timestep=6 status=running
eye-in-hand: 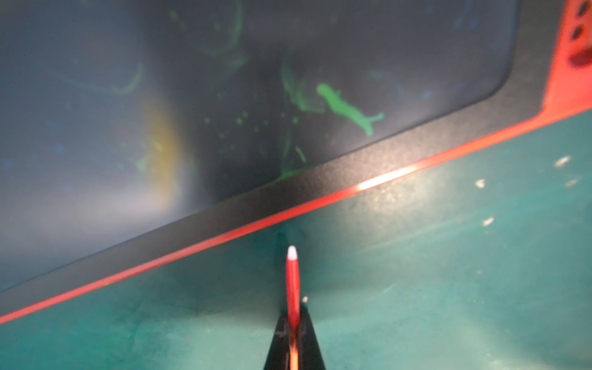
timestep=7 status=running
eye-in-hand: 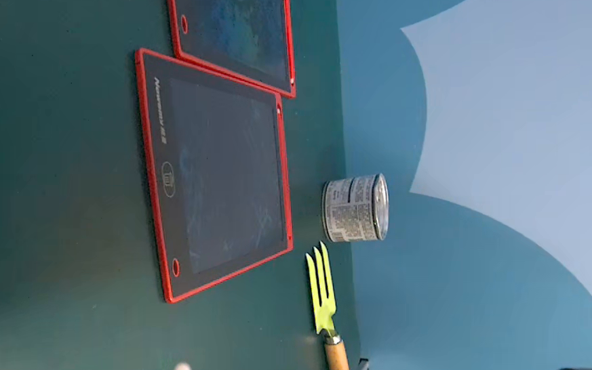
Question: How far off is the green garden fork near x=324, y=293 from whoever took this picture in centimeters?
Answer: approx. 54.4 cm

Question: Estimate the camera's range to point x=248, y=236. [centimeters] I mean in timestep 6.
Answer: approx. 7.0 cm

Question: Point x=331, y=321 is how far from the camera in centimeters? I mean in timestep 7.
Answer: approx. 55.9 cm

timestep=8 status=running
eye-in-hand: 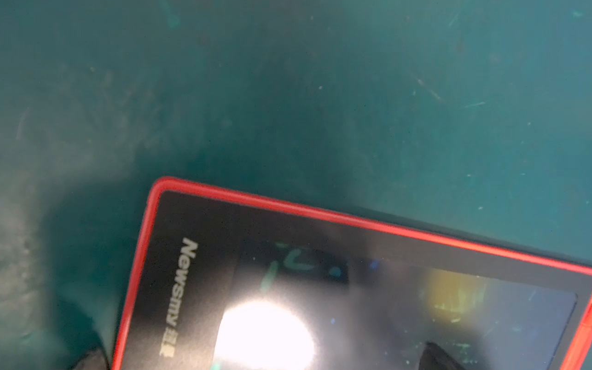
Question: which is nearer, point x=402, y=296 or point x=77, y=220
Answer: point x=77, y=220

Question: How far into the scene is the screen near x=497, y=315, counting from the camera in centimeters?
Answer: approx. 14.5 cm

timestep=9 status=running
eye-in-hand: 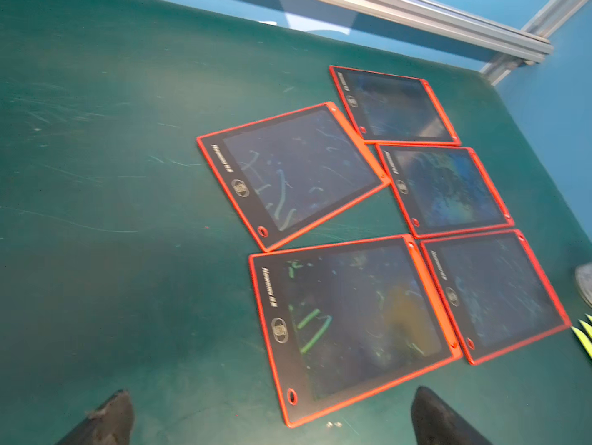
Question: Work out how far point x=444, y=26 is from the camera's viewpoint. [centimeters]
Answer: approx. 50.1 cm

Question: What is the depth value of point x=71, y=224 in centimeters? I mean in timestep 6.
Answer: approx. 6.6 cm

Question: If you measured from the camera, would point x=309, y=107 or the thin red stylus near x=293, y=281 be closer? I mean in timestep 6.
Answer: point x=309, y=107

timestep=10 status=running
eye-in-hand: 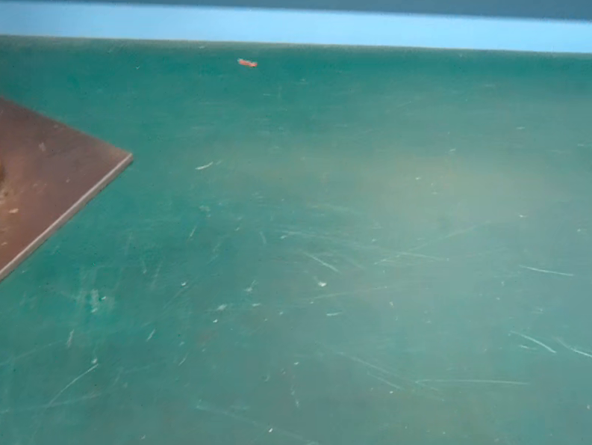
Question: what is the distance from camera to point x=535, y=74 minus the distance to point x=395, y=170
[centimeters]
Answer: approx. 7.0 cm

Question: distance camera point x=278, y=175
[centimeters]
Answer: approx. 29.0 cm

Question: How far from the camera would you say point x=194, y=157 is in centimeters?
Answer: approx. 29.8 cm

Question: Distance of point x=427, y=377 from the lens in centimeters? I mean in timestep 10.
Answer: approx. 20.5 cm

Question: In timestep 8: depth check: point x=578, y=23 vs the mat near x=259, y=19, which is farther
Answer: point x=578, y=23

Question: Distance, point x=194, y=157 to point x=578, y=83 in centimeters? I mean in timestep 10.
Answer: approx. 25.2 cm

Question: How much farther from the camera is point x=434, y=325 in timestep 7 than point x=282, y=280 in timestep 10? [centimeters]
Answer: 45.8 cm

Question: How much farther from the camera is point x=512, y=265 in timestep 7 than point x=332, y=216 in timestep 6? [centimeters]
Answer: 60.8 cm

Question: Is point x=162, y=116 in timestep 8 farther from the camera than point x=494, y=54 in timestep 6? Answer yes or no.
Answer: yes

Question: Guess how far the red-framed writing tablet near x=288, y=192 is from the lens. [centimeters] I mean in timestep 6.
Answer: approx. 6.2 cm

